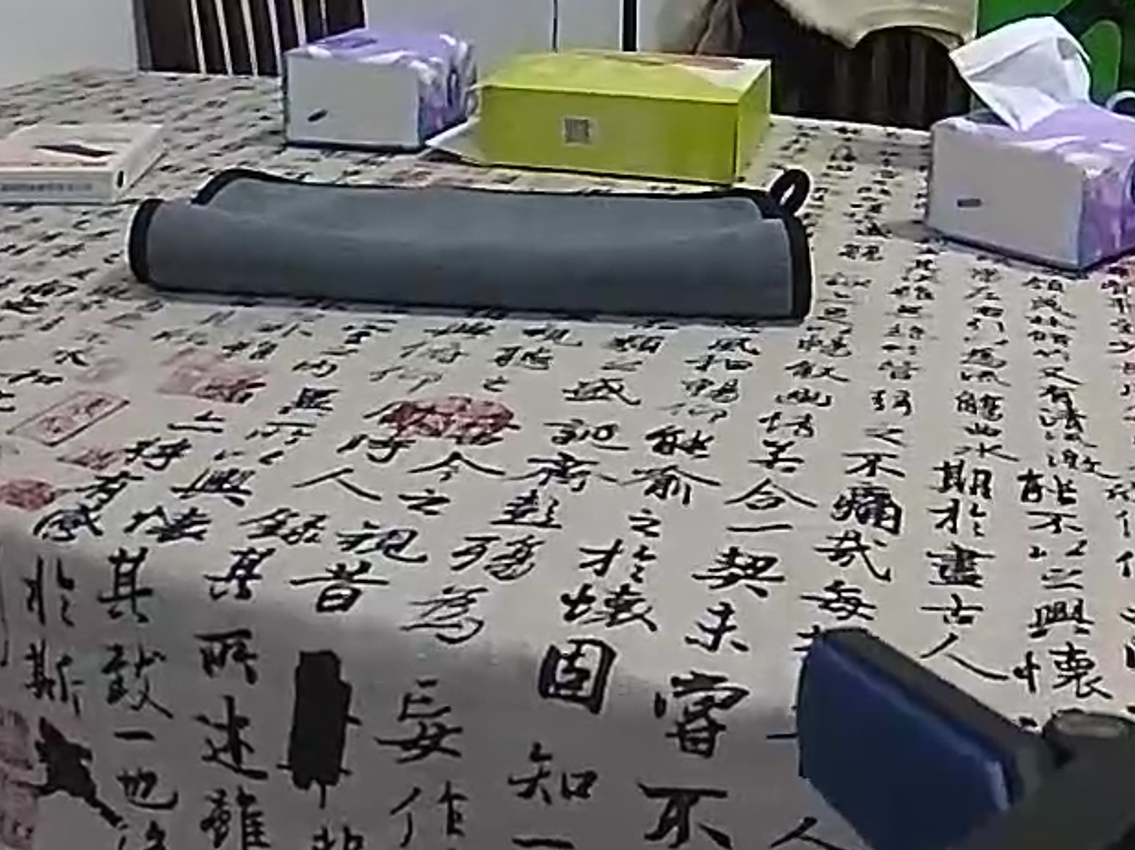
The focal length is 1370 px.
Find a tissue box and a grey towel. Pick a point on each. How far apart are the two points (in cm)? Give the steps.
Tissue box: pixel (1075, 188), depth: about 61.1 cm
Grey towel: pixel (267, 238), depth: about 59.3 cm
Difference across the image: about 39.5 cm
Depth difference = 61.1 - 59.3 = 1.8 cm
Straight-line distance = sqrt(difference across the image^2 + depth difference^2) = sqrt(39.5^2 + 1.8^2) = 39.5 cm
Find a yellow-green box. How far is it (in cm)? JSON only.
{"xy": [606, 113], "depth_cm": 81.7}
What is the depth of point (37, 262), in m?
0.66
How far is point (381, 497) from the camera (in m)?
0.41
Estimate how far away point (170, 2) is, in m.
1.38
